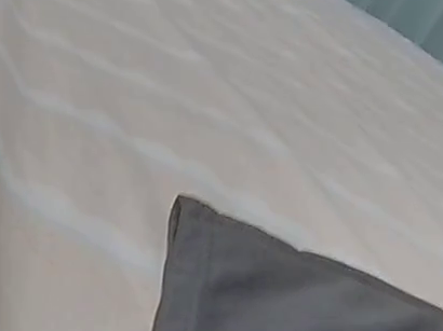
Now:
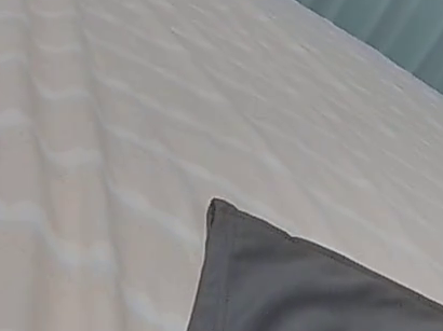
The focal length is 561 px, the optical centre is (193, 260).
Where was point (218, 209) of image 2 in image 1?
[186, 213]
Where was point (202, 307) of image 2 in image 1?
out of view
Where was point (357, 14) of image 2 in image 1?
out of view
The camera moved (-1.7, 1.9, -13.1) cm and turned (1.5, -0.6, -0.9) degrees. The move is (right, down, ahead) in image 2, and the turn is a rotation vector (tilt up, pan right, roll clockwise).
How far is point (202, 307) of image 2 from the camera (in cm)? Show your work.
In image 1: out of view, so can't triangulate
Depth ≈ 30.3 cm
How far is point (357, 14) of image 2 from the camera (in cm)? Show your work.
In image 1: out of view, so can't triangulate
Depth ≈ 152.2 cm
